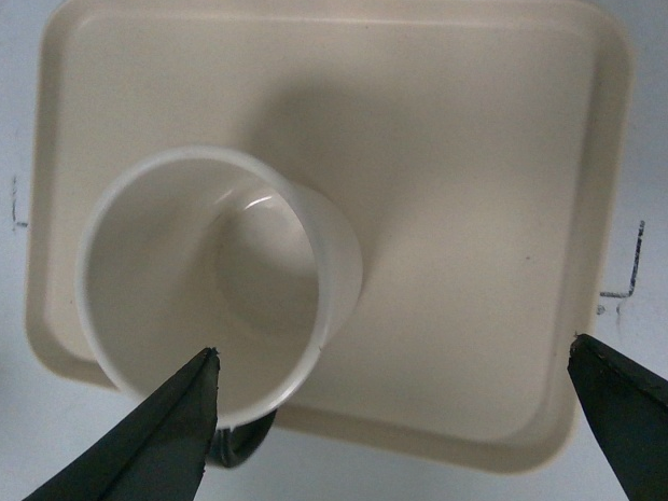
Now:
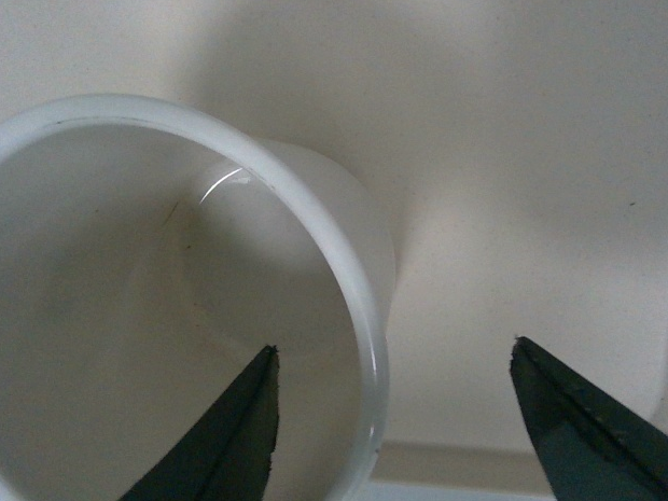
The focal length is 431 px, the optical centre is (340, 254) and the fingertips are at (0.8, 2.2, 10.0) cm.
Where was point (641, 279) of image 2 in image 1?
[531, 310]
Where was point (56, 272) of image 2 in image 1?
[143, 241]
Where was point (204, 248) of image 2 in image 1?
[231, 249]
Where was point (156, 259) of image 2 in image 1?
[198, 250]
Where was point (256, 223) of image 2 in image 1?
[272, 238]
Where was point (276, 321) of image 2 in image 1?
[272, 310]
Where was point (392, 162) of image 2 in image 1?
[371, 209]
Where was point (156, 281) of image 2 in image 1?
[195, 266]
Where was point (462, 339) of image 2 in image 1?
[400, 340]
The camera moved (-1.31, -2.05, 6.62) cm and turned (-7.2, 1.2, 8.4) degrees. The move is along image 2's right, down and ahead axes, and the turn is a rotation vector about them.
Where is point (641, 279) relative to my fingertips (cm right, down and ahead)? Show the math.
Same point in image 1: (531, 310)
Lens distortion: small
With the camera's turn undone = (531, 310) rotated by (7.2, -1.2, -8.4) degrees = (522, 228)
Shift in x = 522 - 641 = -119 px
Pixels from centre = 522 - 340 = 182 px
Depth = (focal length * move right - pixels from centre * move ahead) / shift = (431 * (-1.31) - 182 * 6.62) / (-119) = (-564.61 - 1204.84) / (-119) = -1769.45 / (-119) = 14.9 cm
Right of the camera: about 10.6 cm
Down from the camera: about 0.9 cm
From the fingertips = (right, down, depth) - fingertips = (10.6, 0.9, 14.9) - (0.8, 2.2, 10.0) = (9.8, -1.3, 4.9) cm
If I closed now, would that point be between the fingertips? no
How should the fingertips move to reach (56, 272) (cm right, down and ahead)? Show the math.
Same point in image 1: (143, 241)
Lens distortion: small
With the camera's turn undone = (143, 241) rotated by (7.2, -1.2, -8.4) degrees = (127, 216)
Shift in x = 127 - 56 = 71 px
Pixels from centre = 127 - 340 = -213 px
Depth = (focal length * move right - pixels from centre * move ahead) / shift = (431 * (-1.31) - (-213) * 6.62) / 71 = (-564.61 - (-1410.06)) / 71 = 845.45 / 71 = 11.9 cm
Right of the camera: about -8.0 cm
Down from the camera: about 0.5 cm
From the fingertips = (right, down, depth) - fingertips = (-8.0, 0.5, 11.9) - (0.8, 2.2, 10.0) = (-8.8, -1.7, 1.9) cm
If I closed now, would that point be between the fingertips? no
